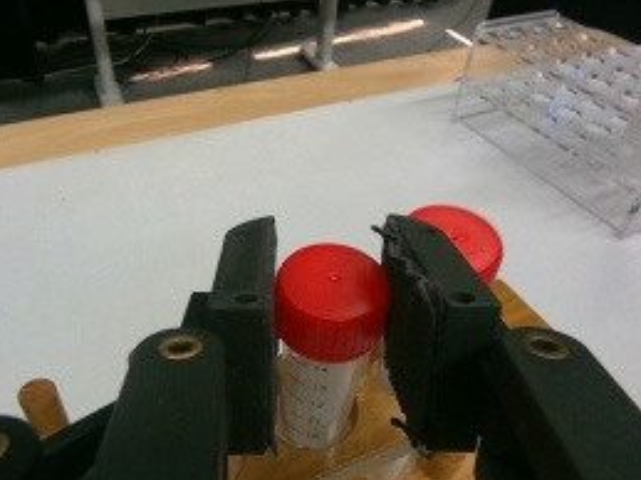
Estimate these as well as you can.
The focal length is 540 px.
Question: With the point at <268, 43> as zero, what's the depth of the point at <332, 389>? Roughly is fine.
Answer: -2.0 m

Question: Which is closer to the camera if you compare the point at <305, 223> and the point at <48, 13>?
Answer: the point at <305, 223>

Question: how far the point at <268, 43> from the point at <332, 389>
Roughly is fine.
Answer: 2.1 m

